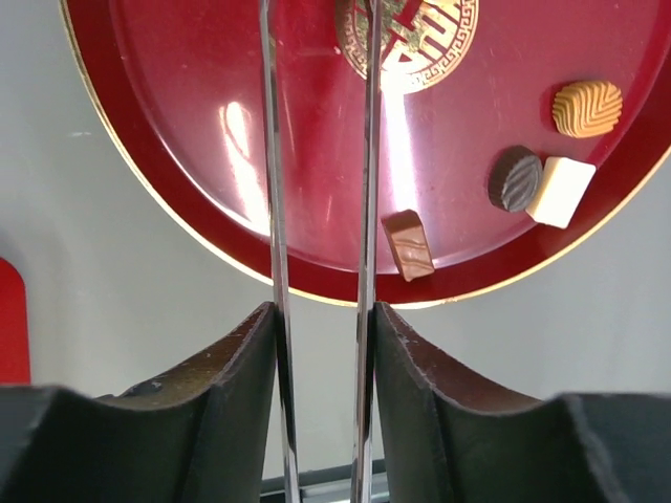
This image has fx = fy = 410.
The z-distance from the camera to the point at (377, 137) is 8.7 in.
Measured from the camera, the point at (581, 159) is 9.2 in away.
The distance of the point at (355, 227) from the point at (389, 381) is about 5.6 in.
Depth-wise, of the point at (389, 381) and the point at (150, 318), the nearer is the point at (389, 381).
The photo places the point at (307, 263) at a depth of 9.5 in.
